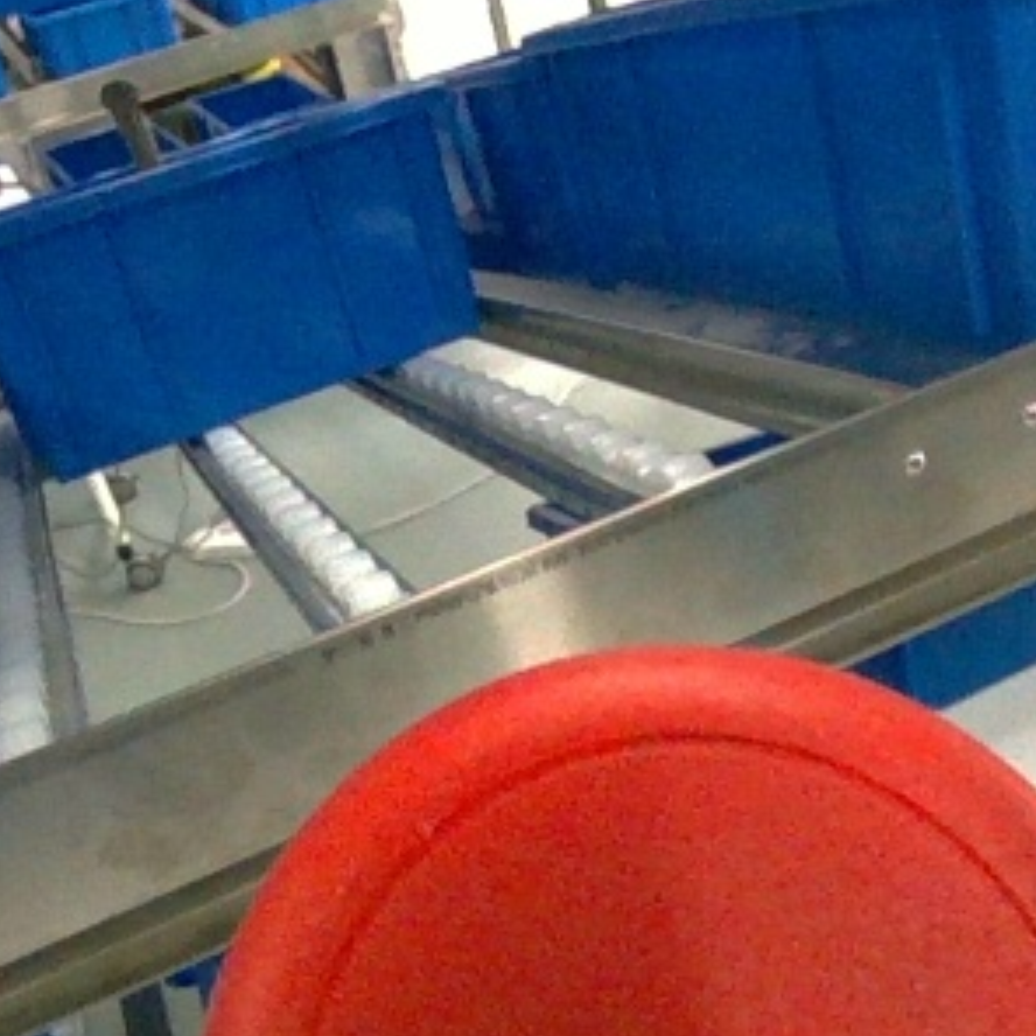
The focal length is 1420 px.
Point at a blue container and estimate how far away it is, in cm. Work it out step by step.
Position in the image: (155, 306)
Edges: (178, 157), (261, 406)
Size in pixels = √((261 − 178)² + (406 − 157)²) = 262 px
Real size ≈ 16.7 cm
Distance from the camera = focal length × real size / size in pixels = 1420 × 16.7 / 262 = 90.5 cm
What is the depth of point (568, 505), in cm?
70.2
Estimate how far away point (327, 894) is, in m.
0.069
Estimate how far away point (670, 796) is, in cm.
7.0
